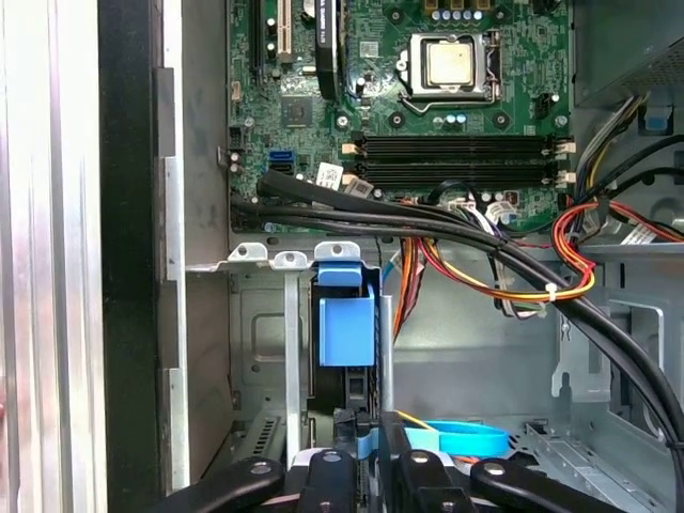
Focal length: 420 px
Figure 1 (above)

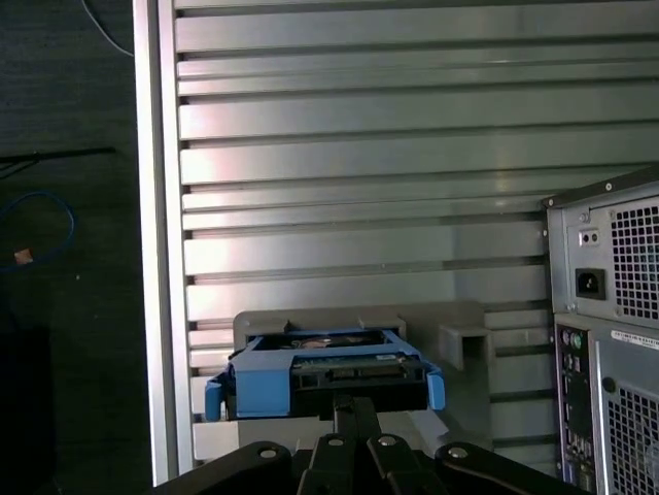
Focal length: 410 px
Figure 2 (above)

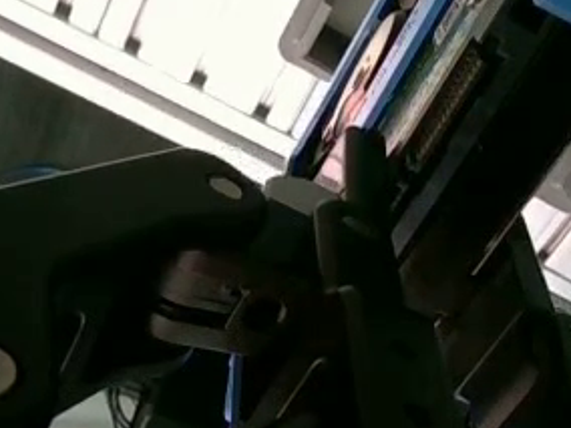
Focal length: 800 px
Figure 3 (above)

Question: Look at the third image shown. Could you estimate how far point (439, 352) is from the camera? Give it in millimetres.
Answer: 95

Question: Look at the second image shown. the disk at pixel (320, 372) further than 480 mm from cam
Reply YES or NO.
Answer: NO

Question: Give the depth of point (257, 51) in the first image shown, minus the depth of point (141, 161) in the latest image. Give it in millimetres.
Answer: 186

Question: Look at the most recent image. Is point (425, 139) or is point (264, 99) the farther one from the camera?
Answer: point (264, 99)

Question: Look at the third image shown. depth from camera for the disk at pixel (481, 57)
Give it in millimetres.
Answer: 131

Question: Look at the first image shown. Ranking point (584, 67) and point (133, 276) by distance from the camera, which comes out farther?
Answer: point (584, 67)

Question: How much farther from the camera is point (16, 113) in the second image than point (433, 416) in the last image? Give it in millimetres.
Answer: 1076

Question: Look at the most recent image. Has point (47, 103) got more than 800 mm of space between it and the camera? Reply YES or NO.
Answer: YES

